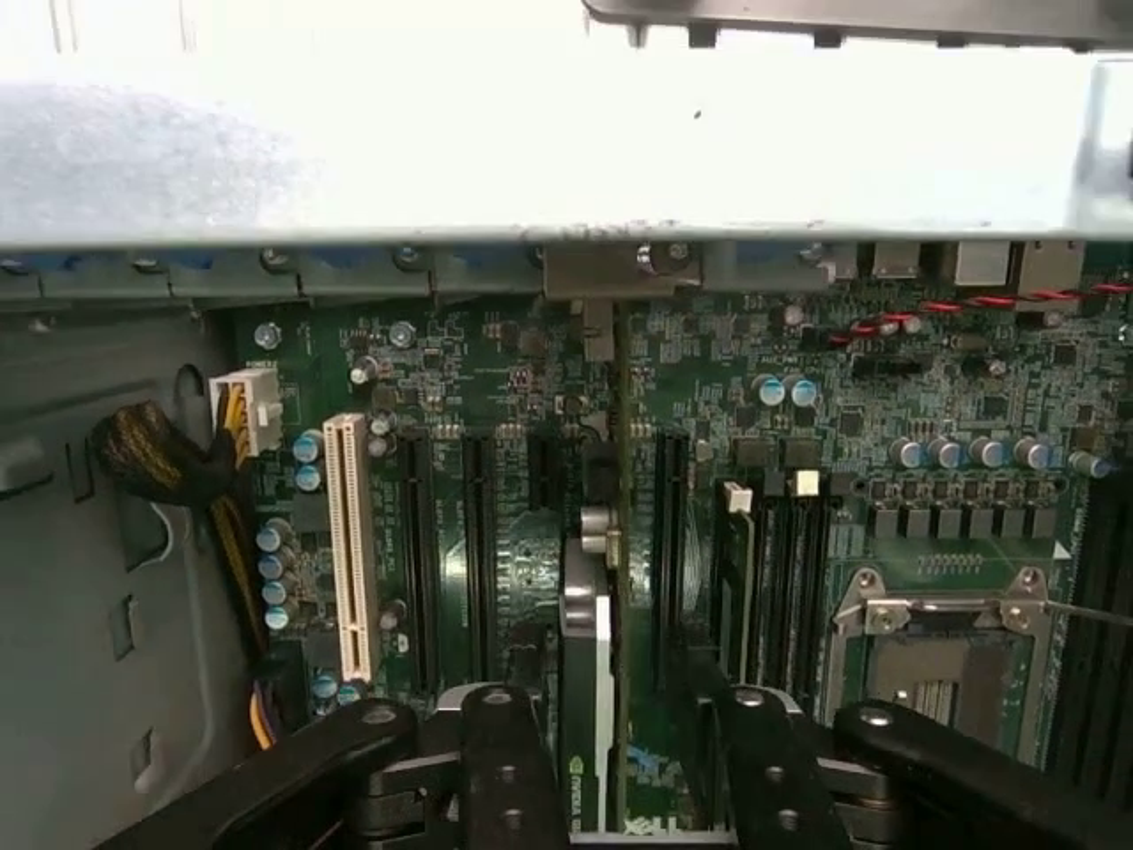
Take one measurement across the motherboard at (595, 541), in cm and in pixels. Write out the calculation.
Actual span: about 27.2 cm
Opposite edges: (260, 550), (1081, 528)
Span in pixels = sqrt((1081 - 260)^2 + (550 - 528)^2) = 821 px
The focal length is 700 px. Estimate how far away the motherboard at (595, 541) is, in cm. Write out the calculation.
Distance from the camera = focal length * actual span / span in pixels = 700 * 27.2 / 821 = 23.2 cm
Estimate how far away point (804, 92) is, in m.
0.064
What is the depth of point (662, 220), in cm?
6.6
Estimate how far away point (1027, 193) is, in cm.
6.6
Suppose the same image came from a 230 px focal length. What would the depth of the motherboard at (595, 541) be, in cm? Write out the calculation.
Distance from the camera = focal length * actual span / span in pixels = 230 * 27.2 / 821 = 7.6 cm
